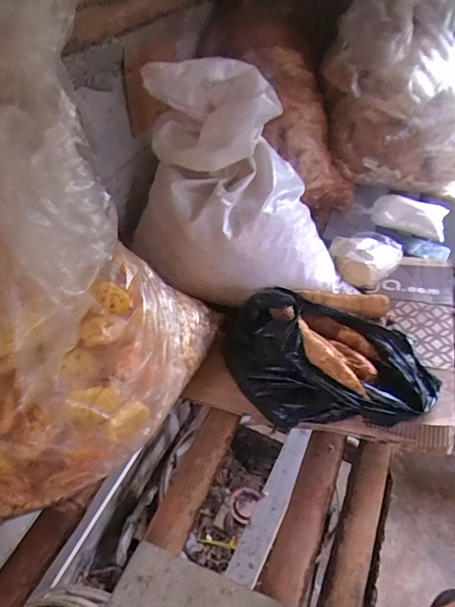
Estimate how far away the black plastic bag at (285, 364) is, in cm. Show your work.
Edge pixels: (224, 327), (434, 404)
True size ≈ 36.0 cm
Size in the image = sqrt((434 - 224)^2 + (404 - 327)^2) = 224 px
Focal length ≈ 450 px
Depth = focal length * true size / size in the image = 450 * 36.0 / 224 = 72.3 cm
